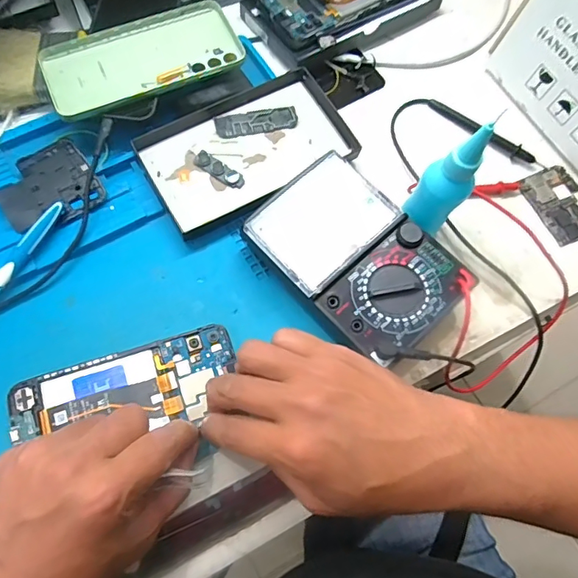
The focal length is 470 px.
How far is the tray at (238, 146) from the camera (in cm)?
40.9
